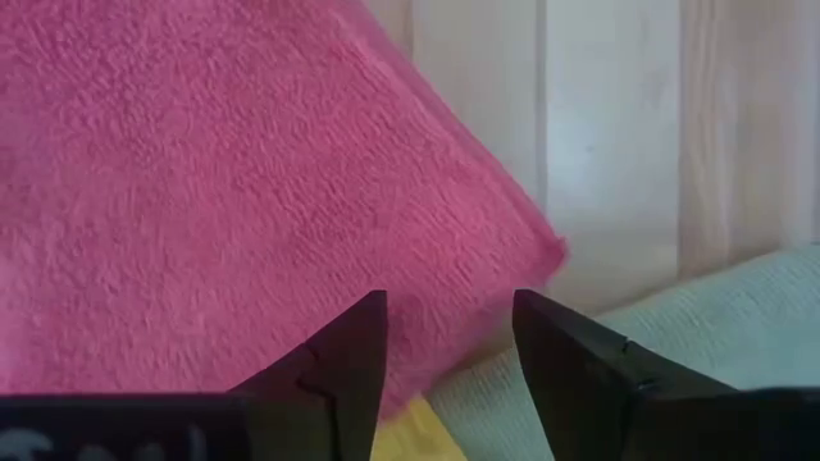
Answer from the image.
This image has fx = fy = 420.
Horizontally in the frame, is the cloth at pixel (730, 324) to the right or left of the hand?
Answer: right
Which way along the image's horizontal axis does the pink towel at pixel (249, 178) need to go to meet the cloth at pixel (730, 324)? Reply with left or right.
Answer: right
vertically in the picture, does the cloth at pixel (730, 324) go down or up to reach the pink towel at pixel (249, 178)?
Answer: up
